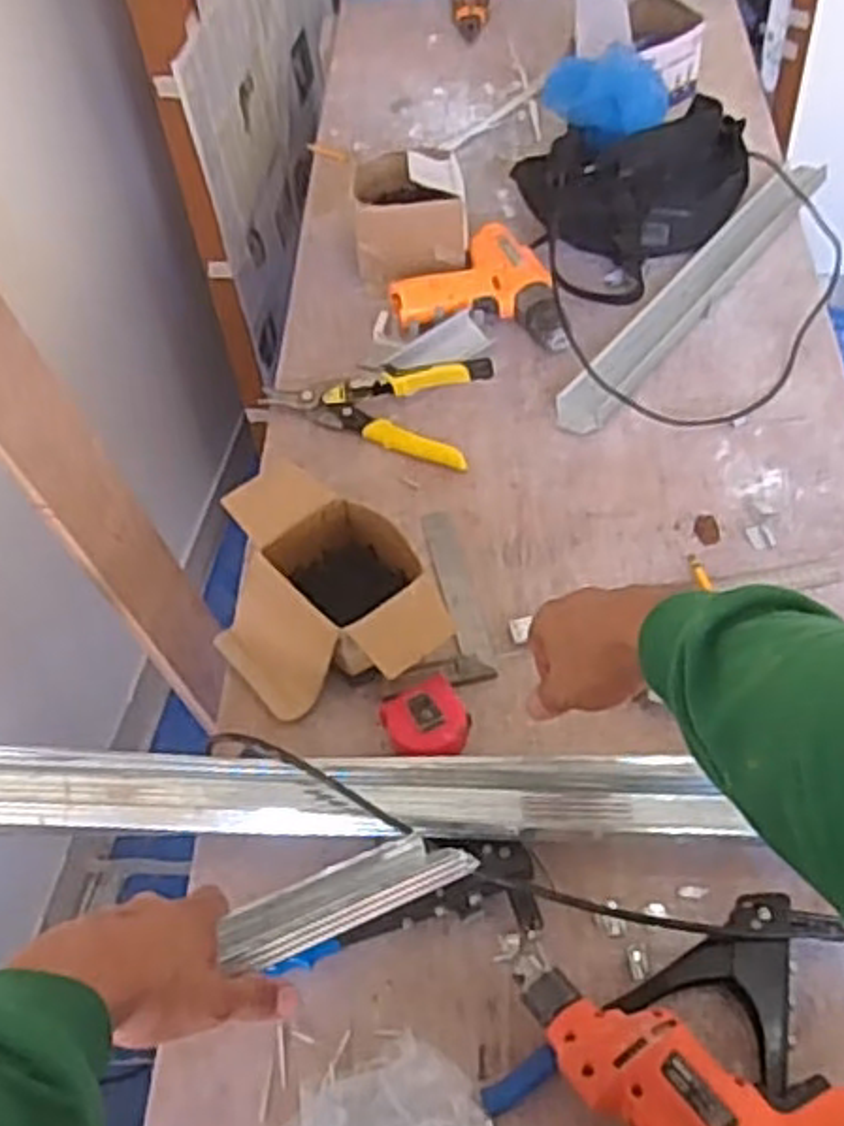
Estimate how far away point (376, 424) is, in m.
1.076
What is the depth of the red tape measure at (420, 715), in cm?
86.3
